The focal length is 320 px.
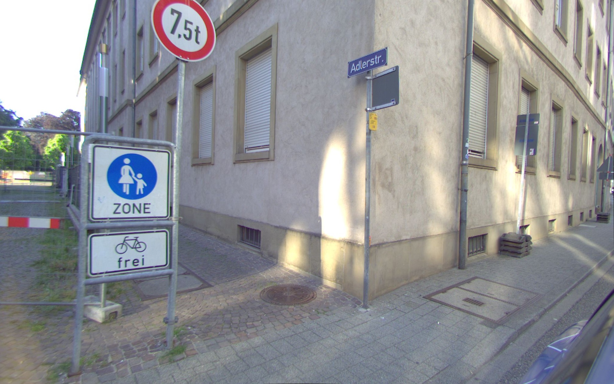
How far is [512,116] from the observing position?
7.29 m

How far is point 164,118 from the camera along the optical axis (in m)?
11.6

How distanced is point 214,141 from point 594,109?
55.8 ft

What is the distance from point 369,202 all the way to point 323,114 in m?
1.60

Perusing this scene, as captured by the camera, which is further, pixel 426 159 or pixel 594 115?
pixel 594 115

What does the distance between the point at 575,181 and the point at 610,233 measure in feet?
7.34

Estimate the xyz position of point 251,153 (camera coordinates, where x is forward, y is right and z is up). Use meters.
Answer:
(6.41, -1.03, 0.69)

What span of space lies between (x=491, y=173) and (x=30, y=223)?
751cm

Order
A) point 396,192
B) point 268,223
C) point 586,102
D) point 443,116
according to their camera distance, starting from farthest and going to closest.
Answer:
1. point 586,102
2. point 268,223
3. point 443,116
4. point 396,192

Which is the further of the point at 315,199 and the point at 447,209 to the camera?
the point at 447,209

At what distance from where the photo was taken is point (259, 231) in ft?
20.9

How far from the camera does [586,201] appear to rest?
46.2 ft

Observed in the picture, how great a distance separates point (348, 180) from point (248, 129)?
339 centimetres

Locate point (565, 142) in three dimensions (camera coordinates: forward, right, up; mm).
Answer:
(10541, 8722, 1459)

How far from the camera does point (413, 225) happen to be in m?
4.72

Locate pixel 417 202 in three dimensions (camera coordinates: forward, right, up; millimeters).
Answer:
(4783, 1728, -199)

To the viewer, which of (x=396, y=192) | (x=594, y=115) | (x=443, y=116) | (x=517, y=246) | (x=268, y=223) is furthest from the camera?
(x=594, y=115)

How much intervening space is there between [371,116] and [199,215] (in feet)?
20.7

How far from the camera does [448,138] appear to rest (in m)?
5.33

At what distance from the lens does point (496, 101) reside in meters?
6.72

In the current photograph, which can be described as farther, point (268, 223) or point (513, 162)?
point (513, 162)

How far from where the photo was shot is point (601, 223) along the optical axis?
516 inches

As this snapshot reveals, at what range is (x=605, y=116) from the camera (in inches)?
655
